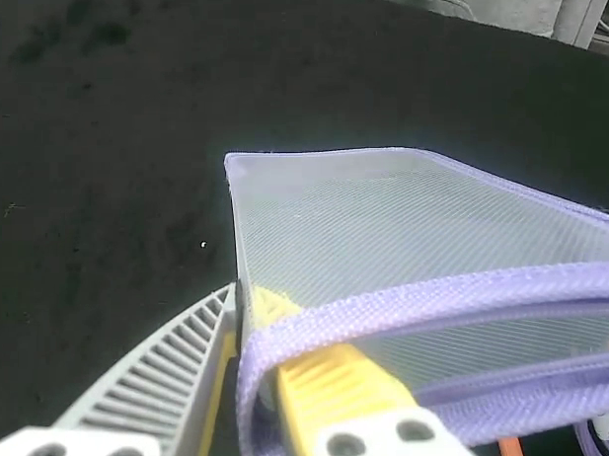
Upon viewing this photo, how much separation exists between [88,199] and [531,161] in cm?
29.3

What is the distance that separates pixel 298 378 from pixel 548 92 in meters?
0.314

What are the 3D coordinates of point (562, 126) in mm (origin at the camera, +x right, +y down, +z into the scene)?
(174, -68, 309)

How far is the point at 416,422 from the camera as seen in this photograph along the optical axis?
0.248 feet

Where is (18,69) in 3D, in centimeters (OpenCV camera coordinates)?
(-22.3, -12.3, 34.1)

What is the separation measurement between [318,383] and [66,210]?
0.259 meters

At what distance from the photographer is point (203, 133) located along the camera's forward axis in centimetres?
31.3

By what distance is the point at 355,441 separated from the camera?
73mm

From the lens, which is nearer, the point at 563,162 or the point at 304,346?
the point at 304,346

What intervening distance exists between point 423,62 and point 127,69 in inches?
8.79

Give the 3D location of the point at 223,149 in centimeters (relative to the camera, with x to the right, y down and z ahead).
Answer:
(-5.6, -5.4, 30.8)

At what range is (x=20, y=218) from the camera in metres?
0.289

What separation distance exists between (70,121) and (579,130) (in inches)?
13.93

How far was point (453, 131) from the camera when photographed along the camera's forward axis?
31.1 centimetres

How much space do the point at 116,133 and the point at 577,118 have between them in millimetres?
319

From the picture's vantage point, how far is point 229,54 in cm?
34.2

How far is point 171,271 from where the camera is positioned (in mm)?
274

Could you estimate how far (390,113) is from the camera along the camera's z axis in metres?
0.318

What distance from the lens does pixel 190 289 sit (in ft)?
0.883

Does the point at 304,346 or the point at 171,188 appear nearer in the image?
the point at 304,346
